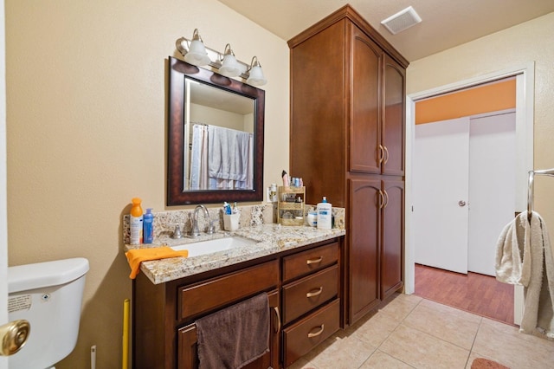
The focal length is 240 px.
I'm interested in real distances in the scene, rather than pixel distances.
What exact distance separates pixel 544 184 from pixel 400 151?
1.03 metres

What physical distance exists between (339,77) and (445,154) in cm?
222

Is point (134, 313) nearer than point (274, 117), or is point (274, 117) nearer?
point (134, 313)

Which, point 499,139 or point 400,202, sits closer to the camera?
point 400,202

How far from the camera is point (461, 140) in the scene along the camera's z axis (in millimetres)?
2961

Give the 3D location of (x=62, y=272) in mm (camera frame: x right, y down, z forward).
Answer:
(-847, 347, 944)

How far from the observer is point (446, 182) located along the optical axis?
3.09 m

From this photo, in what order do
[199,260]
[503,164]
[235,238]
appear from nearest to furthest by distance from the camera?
1. [199,260]
2. [235,238]
3. [503,164]

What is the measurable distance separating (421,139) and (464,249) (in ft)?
4.93

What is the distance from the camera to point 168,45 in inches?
56.1

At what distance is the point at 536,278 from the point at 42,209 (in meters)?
2.23

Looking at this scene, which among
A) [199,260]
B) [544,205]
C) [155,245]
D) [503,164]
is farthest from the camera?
[503,164]

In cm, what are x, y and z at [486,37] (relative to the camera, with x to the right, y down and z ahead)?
(177, -124, 202)

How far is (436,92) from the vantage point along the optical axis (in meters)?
2.27

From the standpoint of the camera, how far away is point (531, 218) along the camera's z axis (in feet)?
3.52

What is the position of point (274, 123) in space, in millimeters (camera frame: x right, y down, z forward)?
(-18, -504, 1975)

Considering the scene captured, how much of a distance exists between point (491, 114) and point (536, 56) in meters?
1.20

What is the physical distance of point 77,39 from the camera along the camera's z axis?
3.80 ft

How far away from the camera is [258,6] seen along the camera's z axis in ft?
5.50

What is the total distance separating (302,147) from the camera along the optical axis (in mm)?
1973

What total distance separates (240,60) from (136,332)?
71.6 inches

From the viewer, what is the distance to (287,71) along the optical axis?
208cm

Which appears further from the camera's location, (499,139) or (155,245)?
(499,139)
